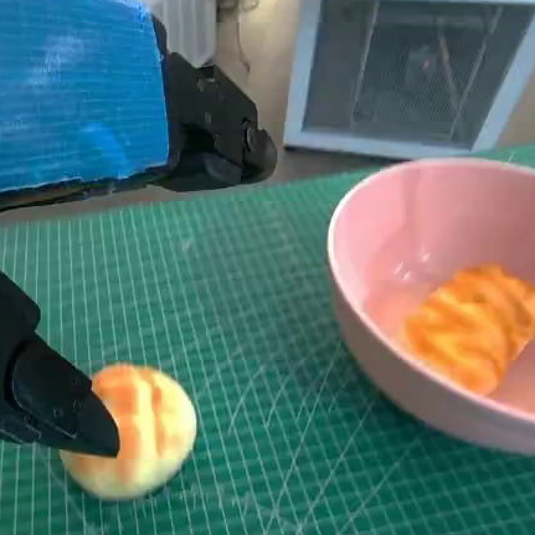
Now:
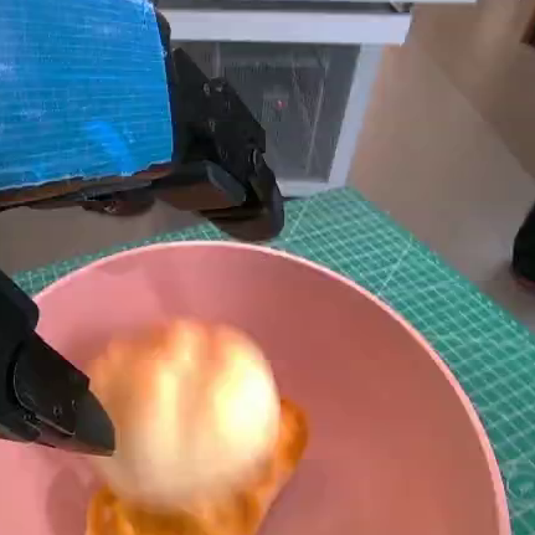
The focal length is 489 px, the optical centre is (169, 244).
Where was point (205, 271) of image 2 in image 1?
[460, 188]
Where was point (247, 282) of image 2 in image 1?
[493, 200]
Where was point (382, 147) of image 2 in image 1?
[529, 118]
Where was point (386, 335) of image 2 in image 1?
out of view
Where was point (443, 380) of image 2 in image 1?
out of view
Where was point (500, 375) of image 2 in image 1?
out of view
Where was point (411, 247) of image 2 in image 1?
out of view
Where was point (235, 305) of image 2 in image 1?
[477, 219]
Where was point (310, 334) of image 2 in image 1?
out of view
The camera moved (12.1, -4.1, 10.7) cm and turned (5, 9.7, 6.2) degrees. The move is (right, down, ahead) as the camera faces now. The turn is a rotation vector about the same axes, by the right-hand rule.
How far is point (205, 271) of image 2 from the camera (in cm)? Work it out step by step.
In image 1: (460, 188)
Lens distortion: small
With the camera's turn undone = (460, 188) rotated by (-5, -9.7, -6.2) degrees = (351, 209)
Disparity in x = 351 − 205 = 146 px
Pixels from centre = 351 − 169 = 182 px
Depth = (focal length × move right − pixels from centre × move ahead) ÷ disparity = (489 × 12.1 − 182 × 10.7) ÷ 146 = (5916.9 − 1947.4) ÷ 146 = 3969.5 ÷ 146 = 27.2 cm
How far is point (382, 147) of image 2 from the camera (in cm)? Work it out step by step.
In image 1: (529, 118)
Lens distortion: too large to triangulate
Depth ≈ 186.8 cm
